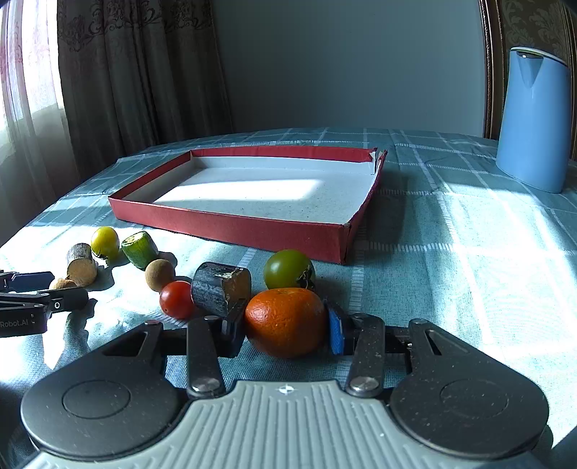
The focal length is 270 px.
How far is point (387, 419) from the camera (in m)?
0.044
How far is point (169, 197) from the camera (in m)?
0.349
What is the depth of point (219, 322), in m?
0.101
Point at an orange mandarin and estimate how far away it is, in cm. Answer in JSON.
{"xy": [286, 322], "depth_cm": 10.9}
